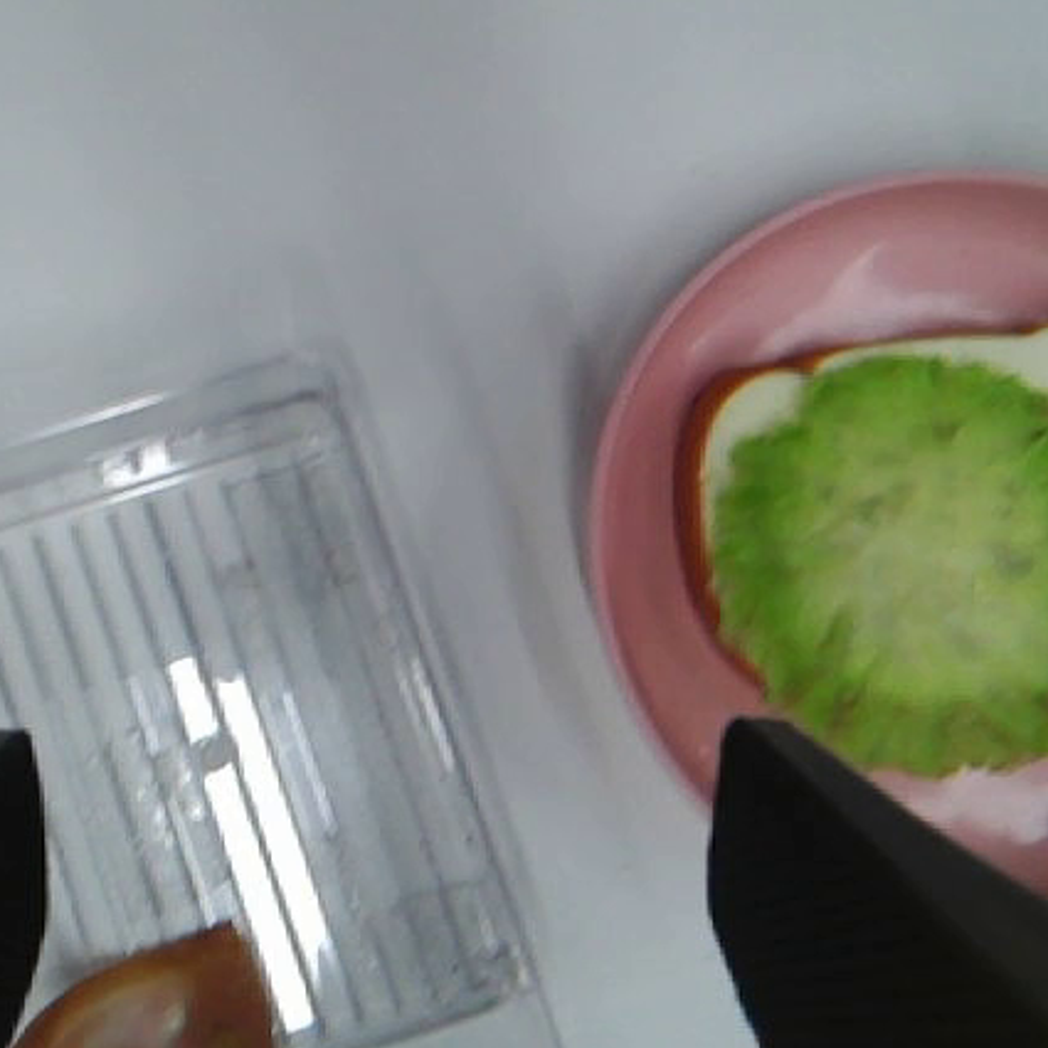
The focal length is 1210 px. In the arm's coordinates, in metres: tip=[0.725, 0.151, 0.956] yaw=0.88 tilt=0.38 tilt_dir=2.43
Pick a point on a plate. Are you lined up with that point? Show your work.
Plate: pixel (903, 255)
Where the gripper would land: (350, 615)
Offset right in the image ≈ 0.155 m
Offset up in the image ≈ 0.105 m
Image right, in the arm's axes = (cos(yaw), sin(yaw)) = (cos(0.88), sin(0.88)) = (0.637, 0.771)
Image up, in the arm's axes = (-sin(yaw), cos(yaw)) = (-0.771, 0.637)
Move = offset right × image right + offset up × image up = 0.155 × (0.637, 0.771) + 0.105 × (-0.771, 0.637) = (0.018, 0.186) m
Goal = tip + move = (0.725, 0.151) + (0.018, 0.186) = (0.743, 0.337) m
Length of the move = √(0.018² + 0.186²) = 0.187 m
Lined up (within 0.02 m)? 0.187 ≥ 0.02, so no
